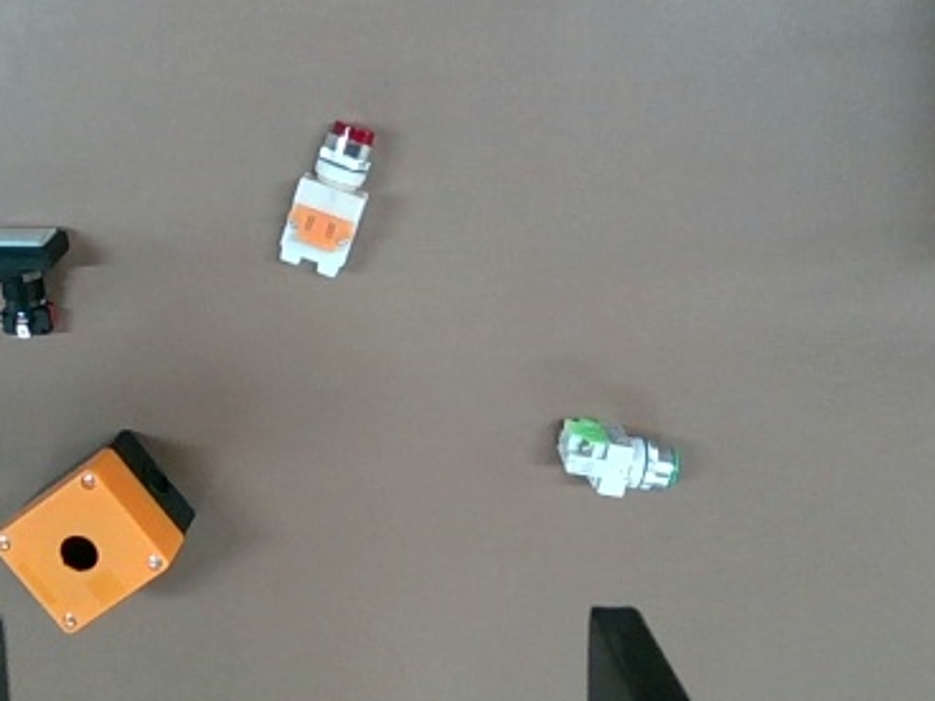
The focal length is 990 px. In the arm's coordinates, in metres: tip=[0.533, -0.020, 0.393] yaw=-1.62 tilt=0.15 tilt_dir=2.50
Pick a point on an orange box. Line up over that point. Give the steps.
Orange box: at (87, 529)
Going straight down, the gripper lands at: (406, 223)
Error right in the picture ≈ -0.173 m
Error up in the picture ≈ -0.158 m
Picture right, in the arm's axes = (cos(yaw), sin(yaw)) = (cos(-1.62), sin(-1.62)) = (-0.049, -0.999)
Picture up, in the arm's axes = (-sin(yaw), cos(yaw)) = (0.999, -0.049)
Move = error right × picture right + error up × picture up = -0.173 × (-0.049, -0.999) + (-0.158) × (0.999, -0.049) = (-0.149, 0.181) m
New position = tip + move = (0.533, -0.020) + (-0.149, 0.181) = (0.384, 0.161) m
Length of the move = √((-0.149)² + 0.181²) = 0.234 m
Lined up before moving (within 0.02 m)? 0.234 ≥ 0.02, so no
